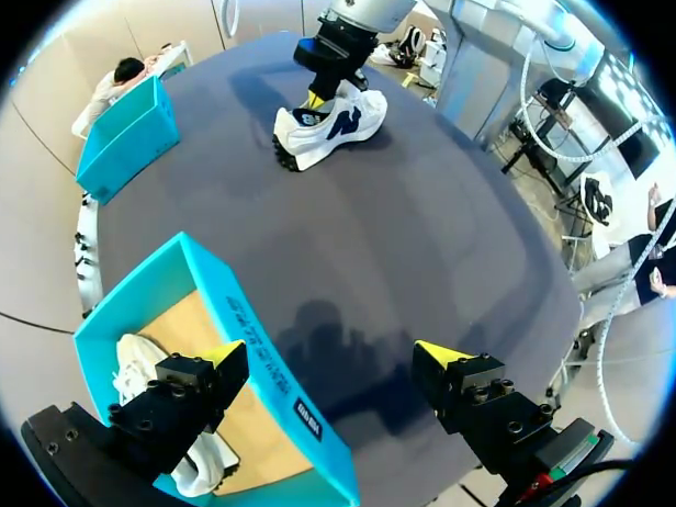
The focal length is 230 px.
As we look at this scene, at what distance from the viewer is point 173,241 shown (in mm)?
219

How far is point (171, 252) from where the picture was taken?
22.5 cm

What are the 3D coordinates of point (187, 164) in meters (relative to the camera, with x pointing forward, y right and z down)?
(0.431, -0.352, -0.212)

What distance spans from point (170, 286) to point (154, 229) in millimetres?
198

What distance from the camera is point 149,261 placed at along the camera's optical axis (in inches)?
8.26

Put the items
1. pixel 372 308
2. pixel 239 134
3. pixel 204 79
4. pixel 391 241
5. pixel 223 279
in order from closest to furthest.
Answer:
pixel 223 279 → pixel 372 308 → pixel 391 241 → pixel 239 134 → pixel 204 79

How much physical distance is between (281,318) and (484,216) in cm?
43.5

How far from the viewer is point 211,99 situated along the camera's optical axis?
524 millimetres

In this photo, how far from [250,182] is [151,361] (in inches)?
14.49

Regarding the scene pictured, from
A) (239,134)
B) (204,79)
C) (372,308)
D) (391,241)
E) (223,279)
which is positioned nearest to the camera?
(223,279)

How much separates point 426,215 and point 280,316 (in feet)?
1.008

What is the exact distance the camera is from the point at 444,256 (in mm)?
378

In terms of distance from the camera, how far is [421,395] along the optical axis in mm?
300

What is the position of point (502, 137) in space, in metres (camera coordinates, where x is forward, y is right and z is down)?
(1.656, 1.630, -1.147)

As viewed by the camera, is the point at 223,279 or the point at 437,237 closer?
the point at 223,279

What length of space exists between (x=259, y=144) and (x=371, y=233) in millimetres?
313

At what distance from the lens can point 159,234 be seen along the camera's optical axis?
371mm

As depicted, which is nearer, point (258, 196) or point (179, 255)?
point (179, 255)

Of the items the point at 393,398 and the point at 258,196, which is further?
the point at 258,196

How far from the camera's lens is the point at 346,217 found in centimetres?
39.4

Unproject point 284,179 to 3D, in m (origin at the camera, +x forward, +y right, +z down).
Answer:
(0.417, -0.100, -0.141)

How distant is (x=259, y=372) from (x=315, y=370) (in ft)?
0.423

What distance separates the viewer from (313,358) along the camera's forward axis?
316mm
